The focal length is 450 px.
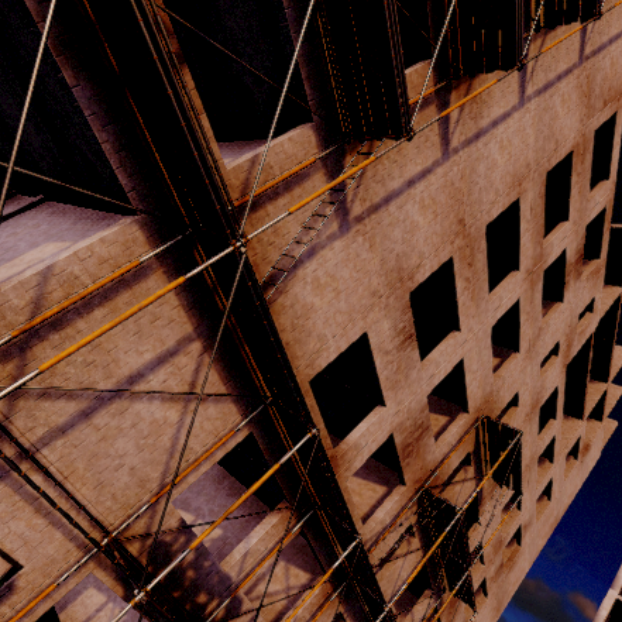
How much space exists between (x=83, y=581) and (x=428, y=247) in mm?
17083

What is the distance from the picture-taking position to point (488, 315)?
16.3 metres

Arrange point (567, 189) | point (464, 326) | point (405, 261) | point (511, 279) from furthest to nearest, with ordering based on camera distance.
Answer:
1. point (567, 189)
2. point (511, 279)
3. point (464, 326)
4. point (405, 261)

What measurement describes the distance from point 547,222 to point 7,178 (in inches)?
814

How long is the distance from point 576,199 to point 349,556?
16.4 m

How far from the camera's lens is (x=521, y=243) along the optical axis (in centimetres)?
1658

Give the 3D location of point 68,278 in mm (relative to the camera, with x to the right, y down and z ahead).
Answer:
(-3586, -454, 6680)

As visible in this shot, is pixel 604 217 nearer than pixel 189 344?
No

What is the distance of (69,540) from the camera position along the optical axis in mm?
7468

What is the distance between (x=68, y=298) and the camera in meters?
6.73

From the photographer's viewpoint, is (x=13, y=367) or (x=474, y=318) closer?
(x=13, y=367)

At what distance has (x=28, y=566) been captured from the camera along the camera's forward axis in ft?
23.2

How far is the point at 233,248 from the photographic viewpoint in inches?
253

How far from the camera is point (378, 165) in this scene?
35.0 feet

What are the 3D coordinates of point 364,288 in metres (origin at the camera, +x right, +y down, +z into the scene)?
(1.33, -0.51, 11.30)

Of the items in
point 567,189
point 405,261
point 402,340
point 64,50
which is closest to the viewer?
point 64,50

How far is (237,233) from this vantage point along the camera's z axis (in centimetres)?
643

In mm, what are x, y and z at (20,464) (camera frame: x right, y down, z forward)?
(-4493, 2393, 6702)

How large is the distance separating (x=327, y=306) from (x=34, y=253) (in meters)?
6.12

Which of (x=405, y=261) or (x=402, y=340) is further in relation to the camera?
(x=402, y=340)

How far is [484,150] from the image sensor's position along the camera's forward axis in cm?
1349

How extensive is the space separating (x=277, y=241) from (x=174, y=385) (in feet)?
11.3

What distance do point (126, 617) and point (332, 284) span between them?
1355 centimetres
